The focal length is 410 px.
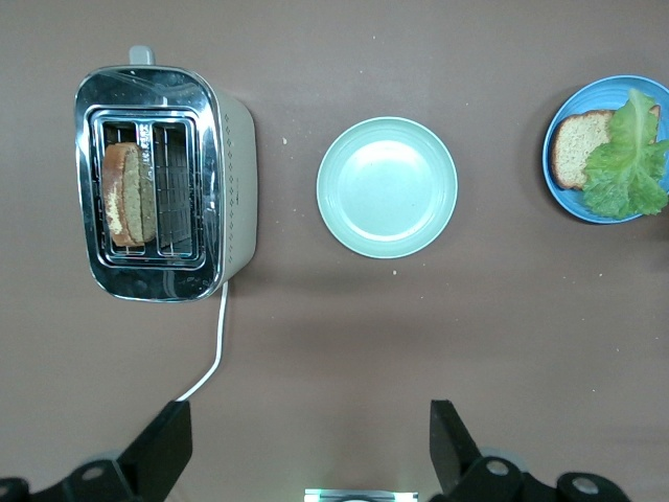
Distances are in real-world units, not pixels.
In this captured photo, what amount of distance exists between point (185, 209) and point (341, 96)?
0.273 metres

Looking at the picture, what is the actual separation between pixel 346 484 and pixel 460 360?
11.70 inches

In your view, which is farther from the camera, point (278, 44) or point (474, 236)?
point (474, 236)

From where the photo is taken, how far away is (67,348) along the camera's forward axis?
2.177 ft

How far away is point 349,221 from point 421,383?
0.289 metres

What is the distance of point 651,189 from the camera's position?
53.9 centimetres

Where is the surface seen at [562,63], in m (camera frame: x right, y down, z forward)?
(0.313, -0.267, 0.557)

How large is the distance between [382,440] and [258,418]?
0.211 m

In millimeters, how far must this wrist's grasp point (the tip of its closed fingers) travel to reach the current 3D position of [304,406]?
541

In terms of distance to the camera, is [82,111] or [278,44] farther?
[278,44]

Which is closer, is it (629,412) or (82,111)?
(82,111)

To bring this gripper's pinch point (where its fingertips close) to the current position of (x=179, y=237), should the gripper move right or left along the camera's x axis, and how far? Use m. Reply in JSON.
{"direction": "left", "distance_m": 0.166}

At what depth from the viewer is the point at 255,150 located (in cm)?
59.0

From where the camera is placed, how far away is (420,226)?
59.4 cm

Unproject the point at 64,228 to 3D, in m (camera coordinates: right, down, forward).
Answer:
(-0.425, -0.042, 0.623)

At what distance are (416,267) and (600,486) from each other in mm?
530

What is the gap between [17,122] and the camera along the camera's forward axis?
594 millimetres

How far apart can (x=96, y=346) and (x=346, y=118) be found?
0.542 meters

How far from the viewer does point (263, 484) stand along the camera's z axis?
703 mm

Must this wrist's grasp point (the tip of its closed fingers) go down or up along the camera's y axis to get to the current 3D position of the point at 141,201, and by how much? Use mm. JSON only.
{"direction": "up", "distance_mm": 118}

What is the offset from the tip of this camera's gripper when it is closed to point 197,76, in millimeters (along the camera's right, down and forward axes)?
(-131, -242, 241)

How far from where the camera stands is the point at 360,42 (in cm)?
55.9

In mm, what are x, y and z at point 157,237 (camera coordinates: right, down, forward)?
(-194, -19, 433)

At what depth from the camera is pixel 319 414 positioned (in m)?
0.672

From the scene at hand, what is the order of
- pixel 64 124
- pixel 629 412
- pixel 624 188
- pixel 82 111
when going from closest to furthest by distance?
pixel 82 111, pixel 624 188, pixel 64 124, pixel 629 412

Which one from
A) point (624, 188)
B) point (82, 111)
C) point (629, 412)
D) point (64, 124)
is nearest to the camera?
point (82, 111)

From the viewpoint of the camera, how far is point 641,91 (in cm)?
55.2
